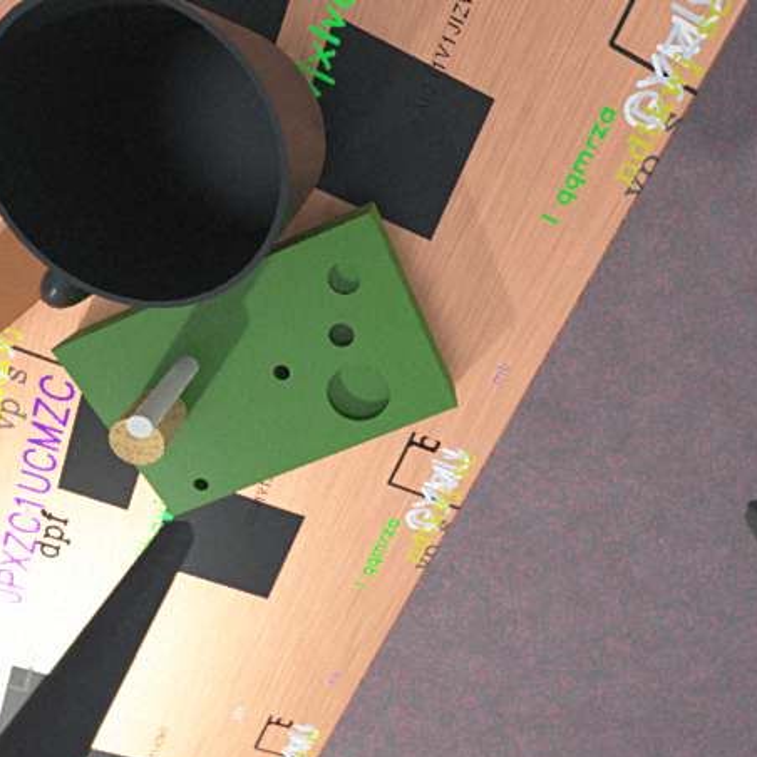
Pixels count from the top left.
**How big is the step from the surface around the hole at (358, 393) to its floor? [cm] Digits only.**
0.5

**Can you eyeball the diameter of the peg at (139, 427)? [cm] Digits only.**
0.9

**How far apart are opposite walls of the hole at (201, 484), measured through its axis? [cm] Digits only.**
0.7

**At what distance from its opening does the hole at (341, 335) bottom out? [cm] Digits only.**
0.7

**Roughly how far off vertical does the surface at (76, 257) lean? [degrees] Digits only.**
0

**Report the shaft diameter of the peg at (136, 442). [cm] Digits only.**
2.2

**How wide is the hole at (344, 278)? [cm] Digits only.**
1.4

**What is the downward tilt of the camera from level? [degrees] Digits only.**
66

